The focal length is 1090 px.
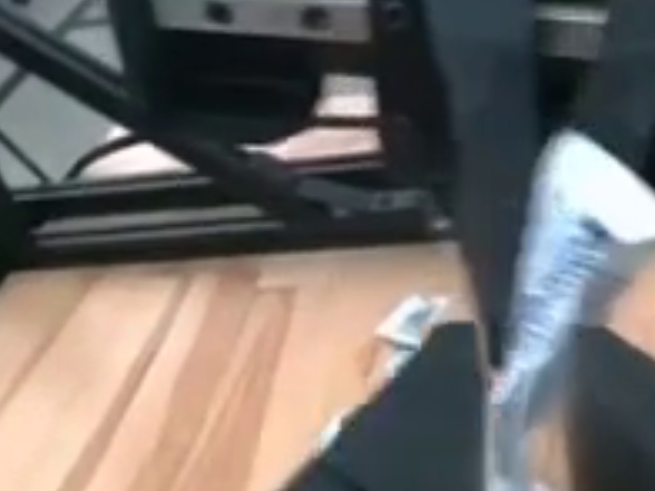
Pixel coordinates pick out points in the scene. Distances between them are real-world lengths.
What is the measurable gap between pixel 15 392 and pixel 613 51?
1.764 feet

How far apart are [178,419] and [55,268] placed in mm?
200

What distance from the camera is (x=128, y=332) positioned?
25.86 inches

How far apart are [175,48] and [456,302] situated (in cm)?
38.2

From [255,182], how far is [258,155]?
0.018m

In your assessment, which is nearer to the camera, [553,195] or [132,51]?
[553,195]

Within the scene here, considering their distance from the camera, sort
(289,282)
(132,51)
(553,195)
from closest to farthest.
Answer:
(553,195) → (132,51) → (289,282)

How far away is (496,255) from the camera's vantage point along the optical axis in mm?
163

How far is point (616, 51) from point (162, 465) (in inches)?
17.15

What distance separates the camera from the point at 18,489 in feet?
1.892

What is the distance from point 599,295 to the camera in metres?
0.135

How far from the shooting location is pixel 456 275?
60.9 cm

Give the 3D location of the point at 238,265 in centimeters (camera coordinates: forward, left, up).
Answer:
(68.1, 5.3, -1.2)

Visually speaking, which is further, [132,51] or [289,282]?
[289,282]

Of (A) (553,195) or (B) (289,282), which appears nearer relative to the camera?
(A) (553,195)

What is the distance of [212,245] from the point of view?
2.280ft

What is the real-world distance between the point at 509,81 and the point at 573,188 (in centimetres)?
3.6

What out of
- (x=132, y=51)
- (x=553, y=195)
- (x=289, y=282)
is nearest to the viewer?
(x=553, y=195)

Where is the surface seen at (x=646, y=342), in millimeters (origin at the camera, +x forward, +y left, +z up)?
(526, -158, -48)

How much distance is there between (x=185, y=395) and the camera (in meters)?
0.597

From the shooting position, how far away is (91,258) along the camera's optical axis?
0.728 metres

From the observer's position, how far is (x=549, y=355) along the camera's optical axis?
13.6 cm

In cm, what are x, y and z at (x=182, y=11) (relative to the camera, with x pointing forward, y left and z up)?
(22.0, 2.9, 4.8)
